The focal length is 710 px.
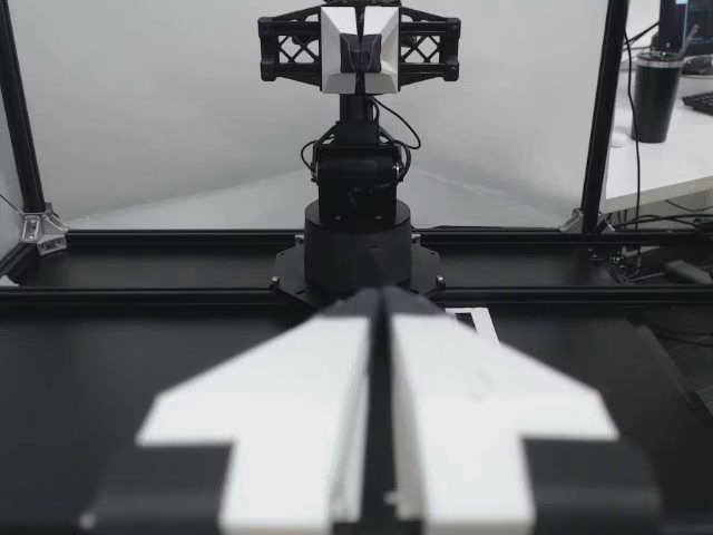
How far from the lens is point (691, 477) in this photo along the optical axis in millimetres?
513

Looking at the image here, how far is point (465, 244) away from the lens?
0.88 m

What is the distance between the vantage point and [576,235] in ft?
2.92

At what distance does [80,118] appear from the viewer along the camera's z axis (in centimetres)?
88.1

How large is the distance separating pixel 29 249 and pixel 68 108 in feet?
0.59

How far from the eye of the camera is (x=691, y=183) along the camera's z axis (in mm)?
1133

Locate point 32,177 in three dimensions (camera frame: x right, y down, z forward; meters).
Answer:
(-0.428, -0.107, 0.879)

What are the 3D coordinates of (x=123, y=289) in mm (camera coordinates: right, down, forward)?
(-270, 27, 752)

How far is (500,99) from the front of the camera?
2.938 feet

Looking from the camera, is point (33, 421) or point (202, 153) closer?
point (33, 421)

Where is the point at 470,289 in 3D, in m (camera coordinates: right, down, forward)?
(0.097, 0.027, 0.751)

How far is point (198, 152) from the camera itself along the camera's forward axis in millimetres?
918

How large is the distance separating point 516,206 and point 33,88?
626 mm

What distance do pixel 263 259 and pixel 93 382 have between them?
0.28 m

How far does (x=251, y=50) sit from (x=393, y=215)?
354 millimetres

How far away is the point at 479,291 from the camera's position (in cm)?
74.8

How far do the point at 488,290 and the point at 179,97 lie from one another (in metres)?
0.45

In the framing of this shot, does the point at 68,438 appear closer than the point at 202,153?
Yes

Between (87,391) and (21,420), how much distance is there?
0.184ft

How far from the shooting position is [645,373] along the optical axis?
635mm
